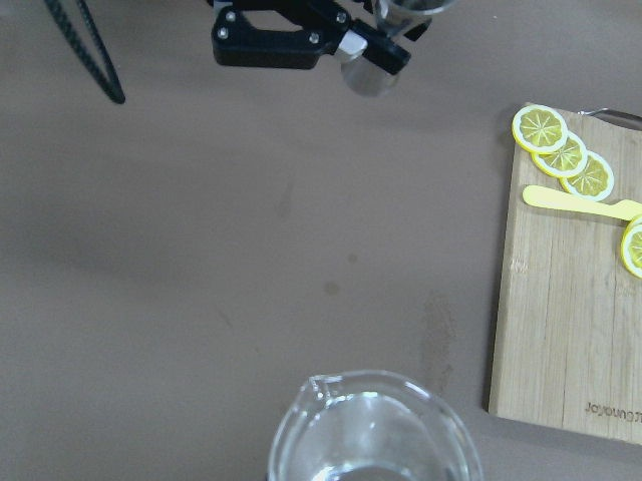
real distance the point at (128, 406) to the point at (199, 173) (centimeters): 23.0
the point at (439, 213) depth (from camera) (centimeters): 48.4
the point at (90, 344) z-depth (centimeters): 42.7
the point at (258, 137) z-depth (centimeters): 48.9
camera depth of the point at (128, 406) (centimeters): 41.7
range the point at (410, 158) to the point at (354, 291) (centimeters): 15.6
